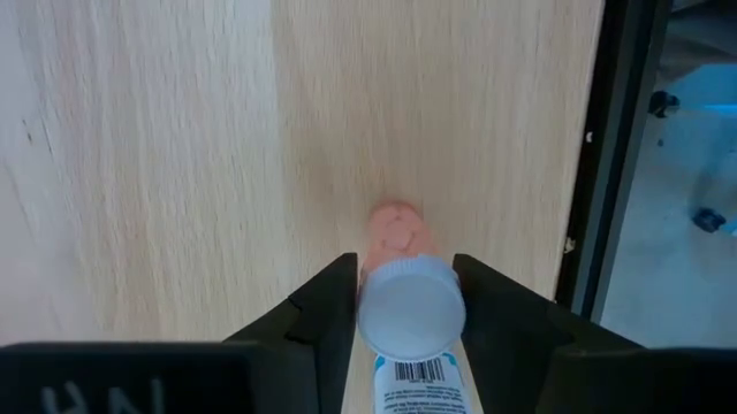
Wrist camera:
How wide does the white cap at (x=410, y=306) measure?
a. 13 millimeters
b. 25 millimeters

b

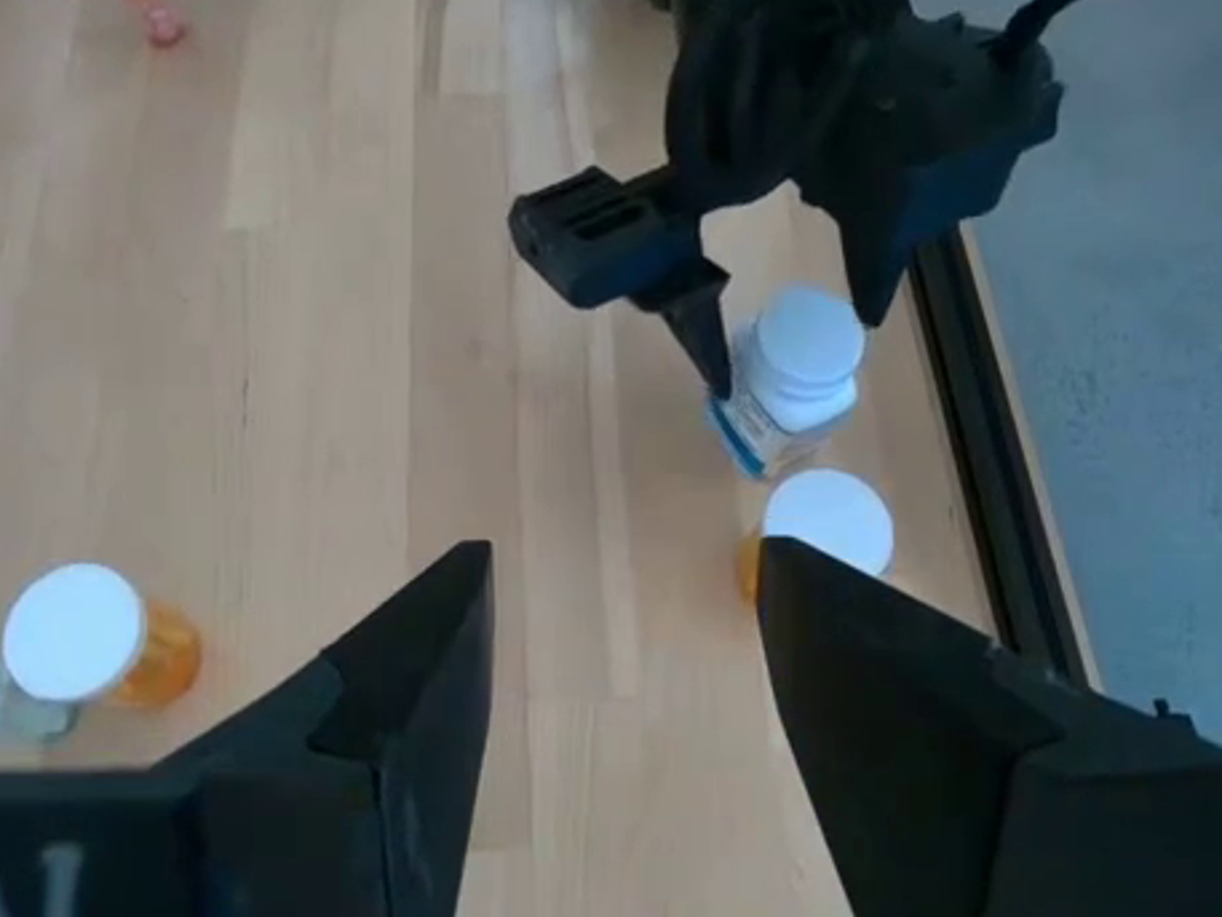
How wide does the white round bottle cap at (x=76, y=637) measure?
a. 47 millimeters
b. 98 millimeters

a

